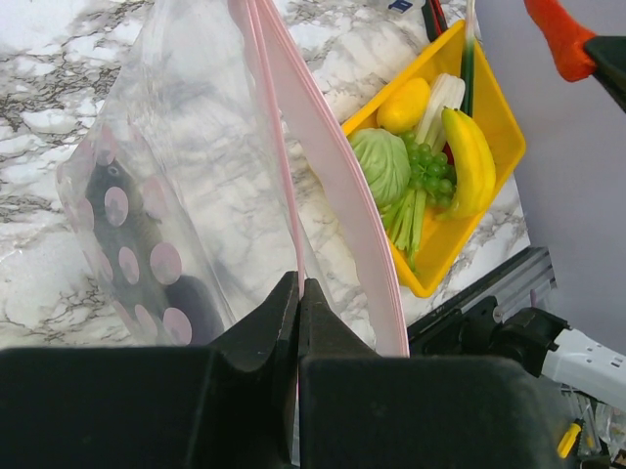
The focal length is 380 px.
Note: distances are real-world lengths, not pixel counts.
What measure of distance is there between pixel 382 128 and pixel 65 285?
0.410 meters

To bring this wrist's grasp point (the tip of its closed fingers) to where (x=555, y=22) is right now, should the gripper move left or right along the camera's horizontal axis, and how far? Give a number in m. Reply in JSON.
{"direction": "right", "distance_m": 0.239}

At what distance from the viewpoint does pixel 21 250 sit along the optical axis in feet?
1.067

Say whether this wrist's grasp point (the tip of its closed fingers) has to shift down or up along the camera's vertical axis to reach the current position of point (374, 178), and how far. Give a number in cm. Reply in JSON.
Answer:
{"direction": "up", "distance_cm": 8.9}

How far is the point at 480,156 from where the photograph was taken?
1.721 feet

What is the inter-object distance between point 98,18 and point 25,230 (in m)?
0.214

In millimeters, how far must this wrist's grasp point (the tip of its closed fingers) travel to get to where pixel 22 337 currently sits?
305

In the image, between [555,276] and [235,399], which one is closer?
[235,399]

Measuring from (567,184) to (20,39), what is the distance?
0.832 meters

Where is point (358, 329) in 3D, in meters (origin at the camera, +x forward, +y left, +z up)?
(0.519, -0.058, -0.123)

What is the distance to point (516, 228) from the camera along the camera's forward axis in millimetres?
746

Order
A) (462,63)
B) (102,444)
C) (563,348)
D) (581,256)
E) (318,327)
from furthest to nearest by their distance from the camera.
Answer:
1. (581,256)
2. (462,63)
3. (563,348)
4. (318,327)
5. (102,444)

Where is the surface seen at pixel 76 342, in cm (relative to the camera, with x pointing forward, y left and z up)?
(34.4, 21.7, -9.4)

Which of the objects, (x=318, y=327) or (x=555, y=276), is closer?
(x=318, y=327)

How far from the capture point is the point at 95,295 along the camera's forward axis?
0.353m

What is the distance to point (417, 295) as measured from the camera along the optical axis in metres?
0.501

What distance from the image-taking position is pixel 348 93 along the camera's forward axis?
1.743 ft

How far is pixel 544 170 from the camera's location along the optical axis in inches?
29.12

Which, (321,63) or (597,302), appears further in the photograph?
(597,302)

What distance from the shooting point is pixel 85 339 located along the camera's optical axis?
347mm

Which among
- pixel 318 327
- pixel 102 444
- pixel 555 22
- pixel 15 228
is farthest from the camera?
pixel 555 22

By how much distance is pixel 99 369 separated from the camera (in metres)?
0.033

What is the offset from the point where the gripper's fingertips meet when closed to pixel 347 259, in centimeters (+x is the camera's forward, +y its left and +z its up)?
(36.6, -4.9, -0.8)

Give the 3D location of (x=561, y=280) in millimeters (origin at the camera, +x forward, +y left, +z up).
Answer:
(786, -510, -86)

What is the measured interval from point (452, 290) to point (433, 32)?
0.427 meters

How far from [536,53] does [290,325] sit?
0.797 meters

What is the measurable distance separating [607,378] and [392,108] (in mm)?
415
